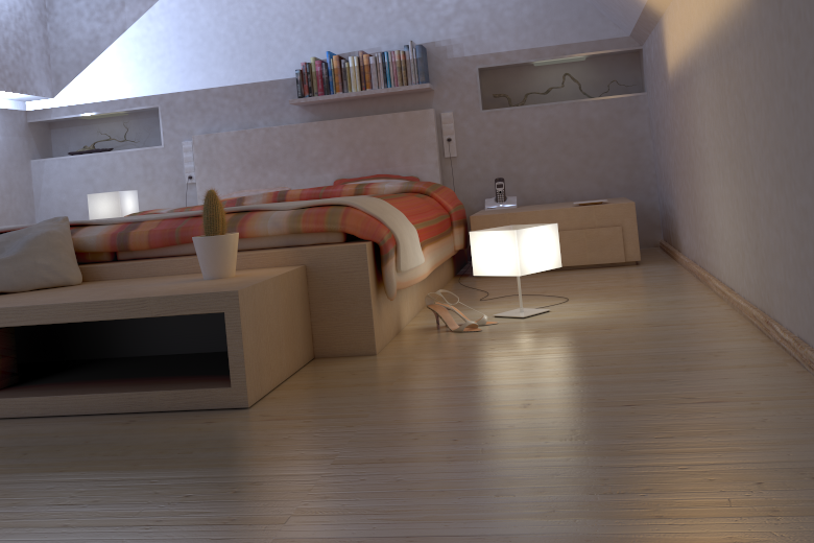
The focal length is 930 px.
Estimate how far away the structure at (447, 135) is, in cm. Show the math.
Opposite edges: (446, 112), (451, 157)
True size ~ 29.3 cm
Size in pixels = sqrt((451 - 446)**2 + (157 - 112)**2) = 45 px
Distance = focal length * true size / size in pixels = 930 * 29.3 / 45 = 605.5 cm
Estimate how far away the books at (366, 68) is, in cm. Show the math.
Opposite edges: (360, 50), (365, 90)
True size ~ 25.9 cm
Size in pixels = sqrt((365 - 360)**2 + (90 - 50)**2) = 40 px
Distance = focal length * true size / size in pixels = 930 * 25.9 / 40 = 602.2 cm
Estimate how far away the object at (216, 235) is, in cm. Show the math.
Opposite edges: (213, 188), (213, 279)
True size ~ 28.1 cm
Size in pixels = 279 - 188 = 91 px
Distance = focal length * true size / size in pixels = 930 * 28.1 / 91 = 287.2 cm
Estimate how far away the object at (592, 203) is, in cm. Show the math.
Opposite edges: (573, 204), (608, 201)
True size ~ 18.9 cm
Size in pixels = sqrt((608 - 573)**2 + (204 - 201)**2) = 35 px
Distance = focal length * true size / size in pixels = 930 * 18.9 / 35 = 502.2 cm
